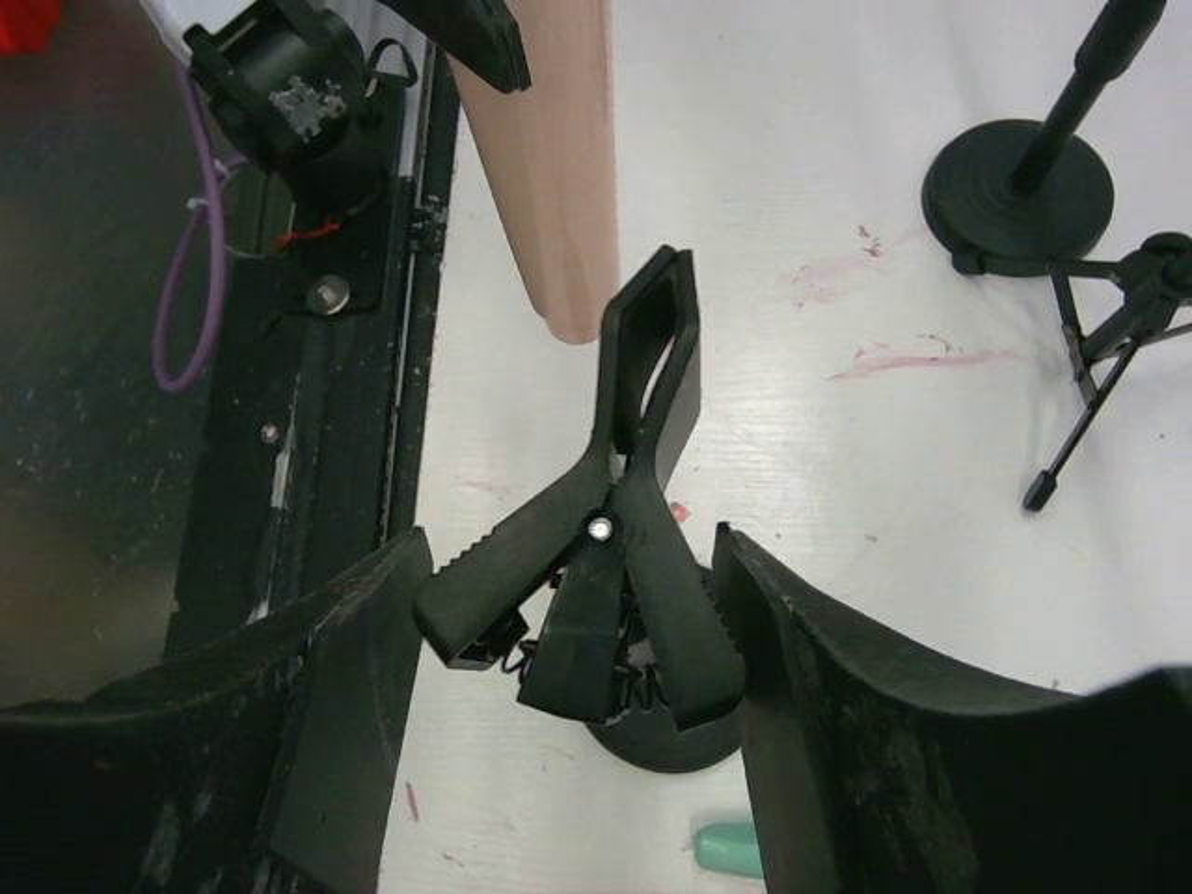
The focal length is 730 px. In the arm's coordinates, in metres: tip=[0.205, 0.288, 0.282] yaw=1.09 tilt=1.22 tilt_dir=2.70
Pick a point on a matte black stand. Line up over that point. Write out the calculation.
Matte black stand: at (1015, 187)
Going straight down, the gripper lands at: (571, 547)
Gap right in the picture: about 0.238 m
Gap up in the picture: about 0.268 m
Picture right, in the arm's axes = (cos(yaw), sin(yaw)) = (cos(1.09), sin(1.09)) = (0.462, 0.887)
Picture up, in the arm's axes = (-sin(yaw), cos(yaw)) = (-0.887, 0.462)
Move = gap right * picture right + gap up * picture up = 0.238 * (0.462, 0.887) + 0.268 * (-0.887, 0.462) = (-0.128, 0.335) m
Goal = tip + move = (0.205, 0.288) + (-0.128, 0.335) = (0.077, 0.623) m
Length of the move = sqrt((-0.128)^2 + 0.335^2) = 0.359 m
Lined up before moving (within 0.02 m)? 0.359 >= 0.02, so no
